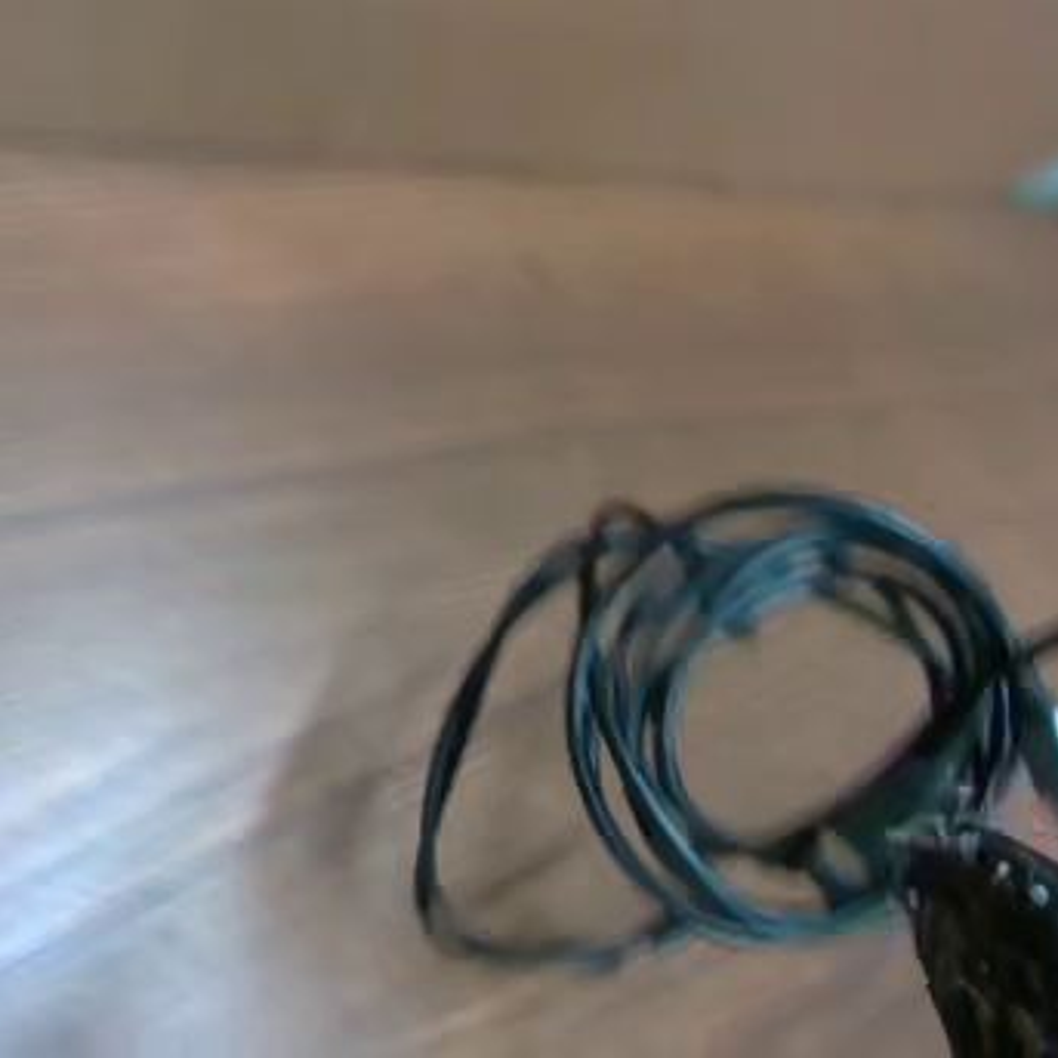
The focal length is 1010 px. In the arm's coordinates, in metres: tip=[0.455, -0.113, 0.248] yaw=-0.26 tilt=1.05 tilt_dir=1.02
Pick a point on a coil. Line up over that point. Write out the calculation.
Coil: at (751, 723)
Spot straight below the gripper: (49, 1001)
Offset right in the picture ≈ 0.290 m
Offset up in the picture ≈ 0.128 m
Picture right, in the arm's axes = (cos(yaw), sin(yaw)) = (cos(-0.26), sin(-0.26)) = (0.966, -0.257)
Picture up, in the arm's axes = (-sin(yaw), cos(yaw)) = (0.257, 0.966)
Move = offset right × picture right + offset up × picture up = 0.290 × (0.966, -0.257) + 0.128 × (0.257, 0.966) = (0.313, 0.049) m
New position = tip + move = (0.455, -0.113) + (0.313, 0.049) = (0.768, -0.064) m
Distance to move = √(0.313² + 0.049²) = 0.317 m
Already lined up (within 0.02 m)? 0.317 ≥ 0.02, so no
